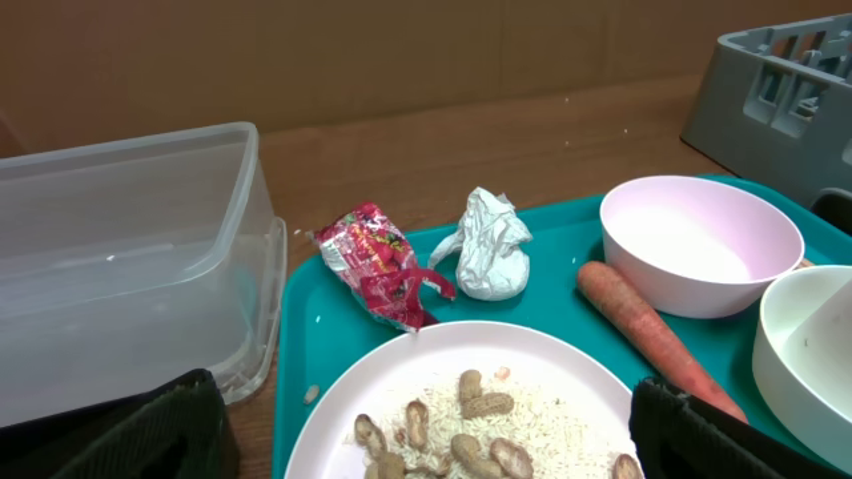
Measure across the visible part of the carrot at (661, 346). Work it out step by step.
Actual size ≈ 2.0 cm
Opposite edges: (649, 359), (673, 335)
Size in the image = sqrt((673 - 649)^2 + (359 - 335)^2) = 34 px
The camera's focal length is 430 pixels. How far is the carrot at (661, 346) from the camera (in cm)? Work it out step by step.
Distance = focal length * actual size / size in the image = 430 * 2.0 / 34 = 25.3 cm
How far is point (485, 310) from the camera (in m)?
0.305
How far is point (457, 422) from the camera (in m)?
0.233
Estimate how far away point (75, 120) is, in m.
0.553
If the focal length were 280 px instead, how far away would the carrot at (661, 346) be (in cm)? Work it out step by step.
Distance = focal length * actual size / size in the image = 280 * 2.0 / 34 = 16.5 cm
